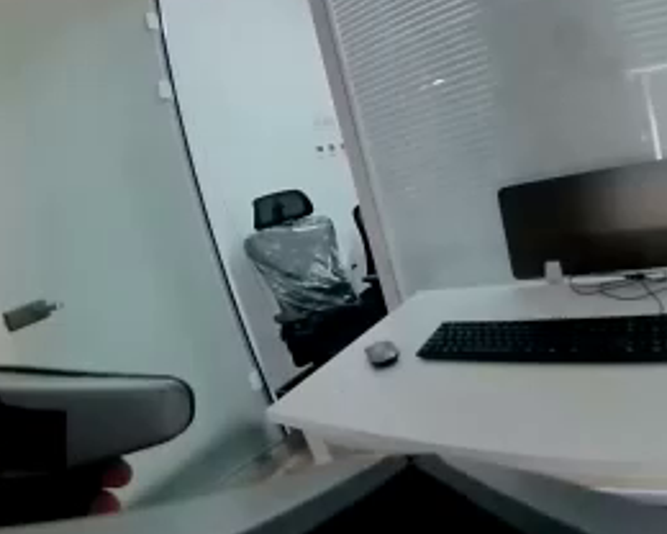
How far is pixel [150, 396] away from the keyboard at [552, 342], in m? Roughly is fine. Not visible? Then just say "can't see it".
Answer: 0.58 m
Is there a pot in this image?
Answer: no
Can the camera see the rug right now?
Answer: no
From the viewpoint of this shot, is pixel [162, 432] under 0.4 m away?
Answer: yes
